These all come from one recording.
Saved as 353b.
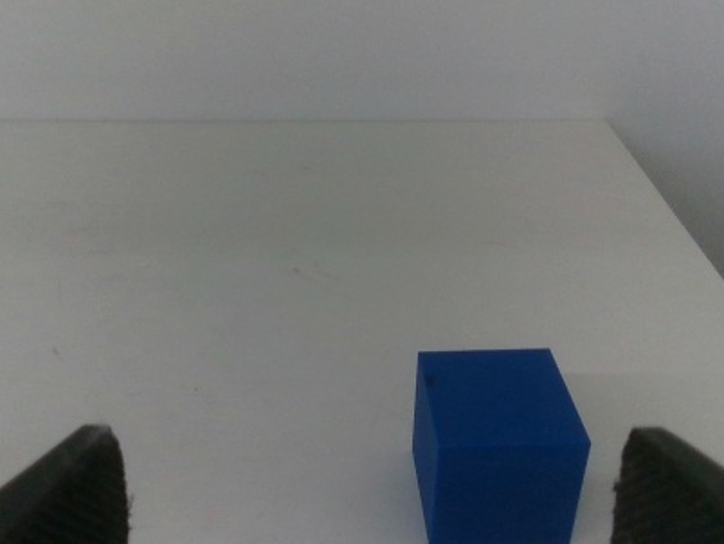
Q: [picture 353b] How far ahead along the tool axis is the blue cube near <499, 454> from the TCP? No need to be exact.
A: Close to 12 centimetres.
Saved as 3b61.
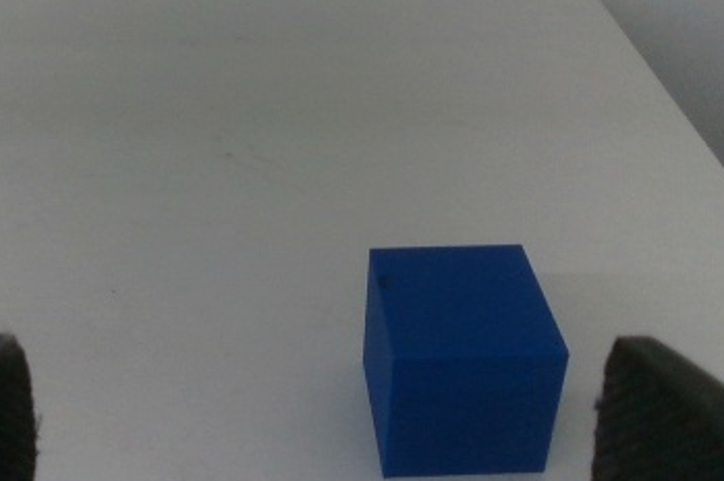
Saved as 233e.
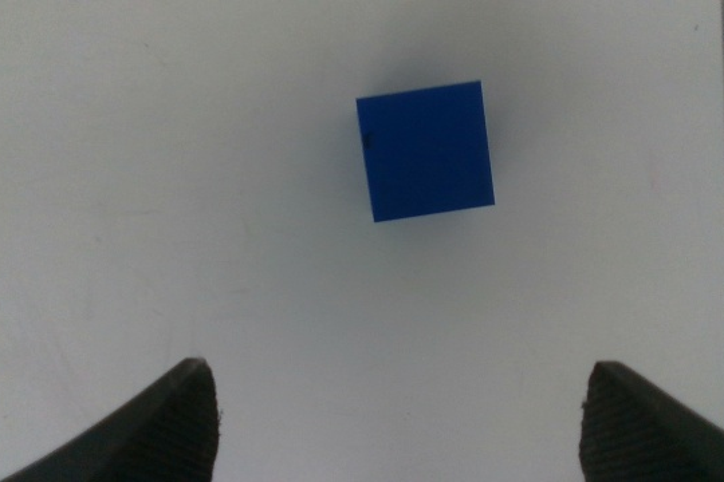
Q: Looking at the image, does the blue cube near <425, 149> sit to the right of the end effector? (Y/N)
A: Y
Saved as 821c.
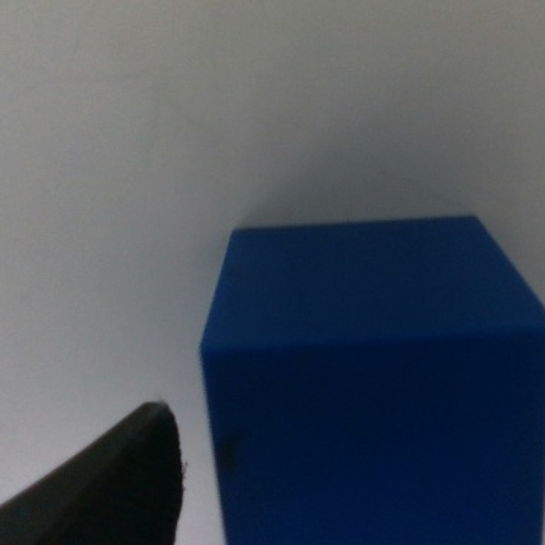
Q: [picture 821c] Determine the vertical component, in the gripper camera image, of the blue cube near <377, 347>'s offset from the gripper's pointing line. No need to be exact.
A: Offset is 3 centimetres up.
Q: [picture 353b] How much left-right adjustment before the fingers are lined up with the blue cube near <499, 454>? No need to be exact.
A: Maybe 5 centimetres right.
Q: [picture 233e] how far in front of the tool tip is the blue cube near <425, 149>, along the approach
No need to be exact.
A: 13 centimetres.
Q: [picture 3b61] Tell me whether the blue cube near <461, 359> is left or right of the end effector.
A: Right.
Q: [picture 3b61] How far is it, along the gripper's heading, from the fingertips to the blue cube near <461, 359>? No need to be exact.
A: Roughly 12 centimetres ahead of the tips.
